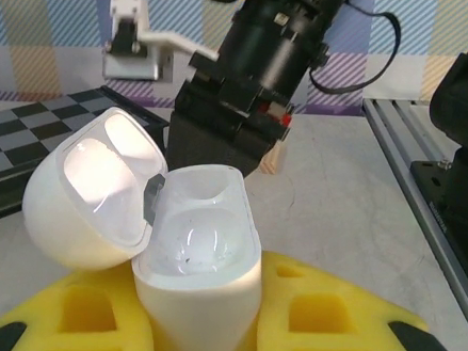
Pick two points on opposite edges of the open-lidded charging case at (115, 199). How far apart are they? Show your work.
Physical span ~ 3.6 cm
Endpoints: (42, 161), (249, 268)
Span in pixels = sqrt((249 - 42)**2 + (268 - 161)**2) = 233 px
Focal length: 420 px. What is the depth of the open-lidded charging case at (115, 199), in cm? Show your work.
Depth = focal length * physical span / span in pixels = 420 * 3.6 / 233 = 6.5 cm
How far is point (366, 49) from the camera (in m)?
0.654
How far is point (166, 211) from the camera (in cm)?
7.7
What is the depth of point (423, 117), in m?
0.610
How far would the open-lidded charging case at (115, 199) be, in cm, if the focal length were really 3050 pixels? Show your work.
Depth = focal length * physical span / span in pixels = 3050 * 3.6 / 233 = 47.1 cm
